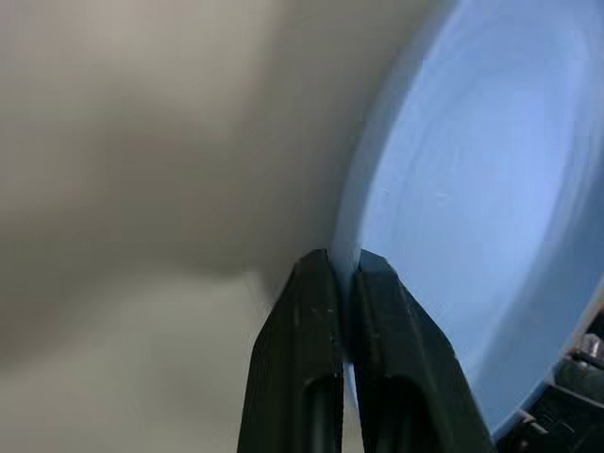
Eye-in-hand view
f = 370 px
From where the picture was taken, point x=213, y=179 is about 0.084 m away.
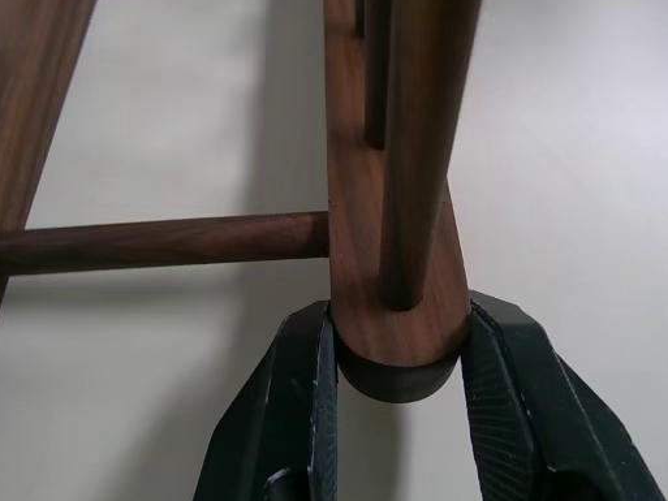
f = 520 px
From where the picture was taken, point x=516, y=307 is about 0.086 m away.
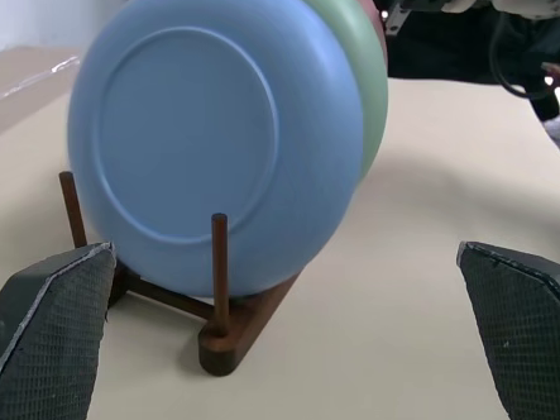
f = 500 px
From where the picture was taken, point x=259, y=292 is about 0.304 m away.
